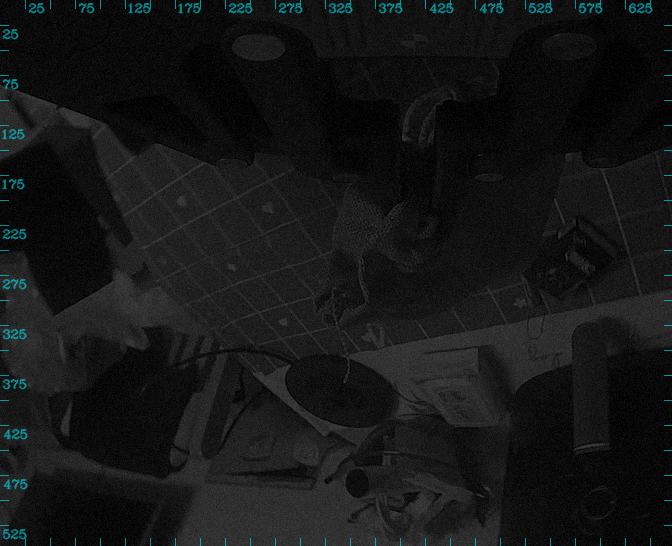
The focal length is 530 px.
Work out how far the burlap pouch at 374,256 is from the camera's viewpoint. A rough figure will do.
around 145 mm
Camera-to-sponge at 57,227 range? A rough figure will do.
around 258 mm
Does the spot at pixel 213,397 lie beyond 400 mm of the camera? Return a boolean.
true
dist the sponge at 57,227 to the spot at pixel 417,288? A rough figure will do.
around 209 mm
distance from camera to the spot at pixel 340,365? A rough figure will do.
around 654 mm
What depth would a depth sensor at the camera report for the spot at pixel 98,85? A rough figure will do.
around 69 mm
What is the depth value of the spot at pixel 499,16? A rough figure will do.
around 56 mm
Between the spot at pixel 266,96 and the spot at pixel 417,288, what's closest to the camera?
the spot at pixel 266,96
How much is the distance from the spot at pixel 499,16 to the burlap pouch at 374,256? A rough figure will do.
around 93 mm
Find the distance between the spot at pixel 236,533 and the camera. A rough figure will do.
around 1094 mm
